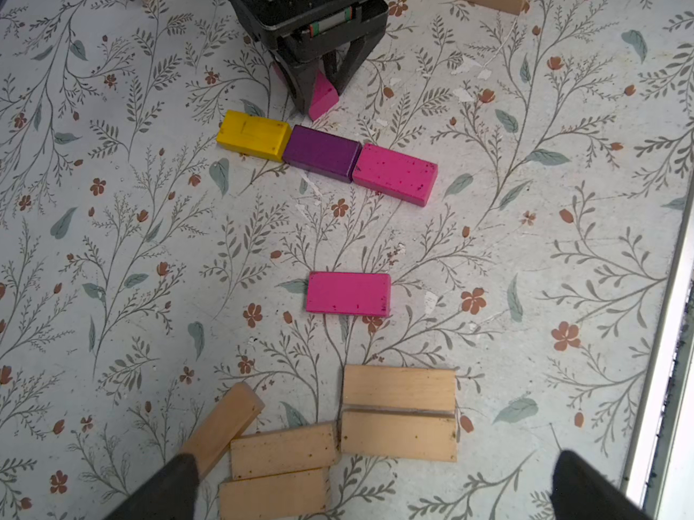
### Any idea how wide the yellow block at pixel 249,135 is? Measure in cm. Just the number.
3.2

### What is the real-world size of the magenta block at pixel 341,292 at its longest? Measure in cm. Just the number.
6.1

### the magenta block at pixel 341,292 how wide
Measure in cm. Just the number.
2.8

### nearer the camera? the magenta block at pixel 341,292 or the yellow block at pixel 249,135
magenta block

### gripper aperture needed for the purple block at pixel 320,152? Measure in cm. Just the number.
3.1

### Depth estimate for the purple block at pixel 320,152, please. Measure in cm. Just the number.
28.5

